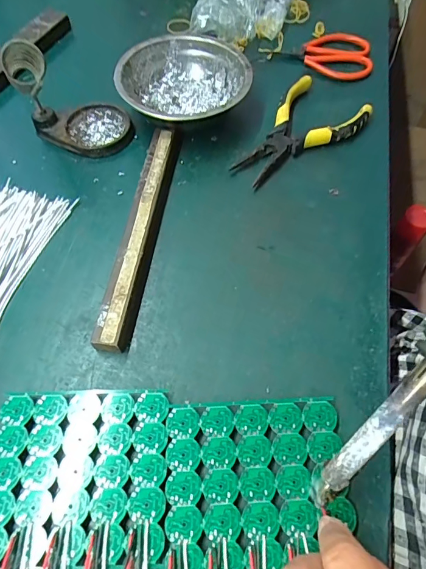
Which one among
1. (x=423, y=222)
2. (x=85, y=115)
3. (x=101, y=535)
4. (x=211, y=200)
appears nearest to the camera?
(x=101, y=535)

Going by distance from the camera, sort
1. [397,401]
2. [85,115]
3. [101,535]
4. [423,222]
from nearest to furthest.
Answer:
[397,401] < [101,535] < [85,115] < [423,222]

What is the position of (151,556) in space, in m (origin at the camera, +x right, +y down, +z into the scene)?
(-0.034, 0.151, 0.219)

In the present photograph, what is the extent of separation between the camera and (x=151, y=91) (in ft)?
1.340

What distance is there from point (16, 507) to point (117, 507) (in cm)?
5.9

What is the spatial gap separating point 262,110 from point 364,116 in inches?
3.93

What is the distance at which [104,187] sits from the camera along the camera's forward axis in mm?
361

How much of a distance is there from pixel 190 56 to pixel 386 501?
42.4 cm

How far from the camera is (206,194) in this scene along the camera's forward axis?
0.359 m

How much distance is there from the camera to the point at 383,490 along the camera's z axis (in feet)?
0.790

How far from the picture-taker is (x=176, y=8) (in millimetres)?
504

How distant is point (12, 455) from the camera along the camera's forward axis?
243 mm

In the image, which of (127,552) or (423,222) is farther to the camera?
(423,222)

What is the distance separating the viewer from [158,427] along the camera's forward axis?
0.252 m

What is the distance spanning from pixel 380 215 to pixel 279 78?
19.6 centimetres

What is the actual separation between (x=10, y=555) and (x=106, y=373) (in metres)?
0.112

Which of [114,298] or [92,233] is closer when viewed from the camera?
[114,298]

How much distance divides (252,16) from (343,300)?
349 millimetres

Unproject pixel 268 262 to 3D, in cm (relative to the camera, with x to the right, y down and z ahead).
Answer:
(4.6, -1.8, 32.3)

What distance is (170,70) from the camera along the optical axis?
41.5 centimetres

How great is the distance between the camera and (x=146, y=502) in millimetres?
232

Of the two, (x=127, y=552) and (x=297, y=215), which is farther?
(x=297, y=215)

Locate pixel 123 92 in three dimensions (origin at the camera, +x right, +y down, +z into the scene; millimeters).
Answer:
(-82, -175, 360)
